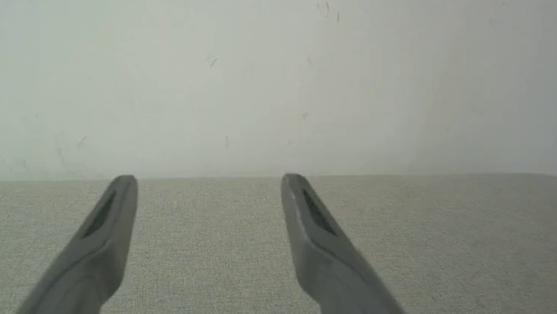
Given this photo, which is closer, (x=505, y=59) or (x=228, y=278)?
(x=228, y=278)

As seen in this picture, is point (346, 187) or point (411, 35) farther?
point (411, 35)

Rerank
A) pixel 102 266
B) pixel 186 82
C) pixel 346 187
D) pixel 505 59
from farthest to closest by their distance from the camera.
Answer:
pixel 505 59 > pixel 186 82 > pixel 346 187 > pixel 102 266

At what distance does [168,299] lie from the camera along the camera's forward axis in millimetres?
273

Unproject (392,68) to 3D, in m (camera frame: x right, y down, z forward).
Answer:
(0.178, -0.141, 0.614)

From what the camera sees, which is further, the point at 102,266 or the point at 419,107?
the point at 419,107

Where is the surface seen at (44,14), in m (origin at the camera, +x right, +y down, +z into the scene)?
(-0.312, -0.190, 0.446)

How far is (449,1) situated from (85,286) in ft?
2.121

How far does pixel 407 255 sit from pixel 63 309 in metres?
0.330

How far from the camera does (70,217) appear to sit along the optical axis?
0.353 meters

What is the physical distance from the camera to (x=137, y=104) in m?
0.538

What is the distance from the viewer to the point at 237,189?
1.443 feet

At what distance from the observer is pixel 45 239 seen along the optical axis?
1.034ft

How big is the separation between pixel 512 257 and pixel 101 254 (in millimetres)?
382

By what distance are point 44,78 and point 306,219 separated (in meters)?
0.538

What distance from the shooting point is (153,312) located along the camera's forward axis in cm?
26.0

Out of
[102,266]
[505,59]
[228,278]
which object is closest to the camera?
[102,266]

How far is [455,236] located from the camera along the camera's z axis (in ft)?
1.254

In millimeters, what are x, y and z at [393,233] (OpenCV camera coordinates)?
(108, 72, 380)

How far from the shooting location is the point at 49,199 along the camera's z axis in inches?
15.24

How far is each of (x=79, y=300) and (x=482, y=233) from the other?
402mm

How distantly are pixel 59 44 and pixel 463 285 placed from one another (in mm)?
535

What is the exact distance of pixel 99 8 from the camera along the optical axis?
0.461m
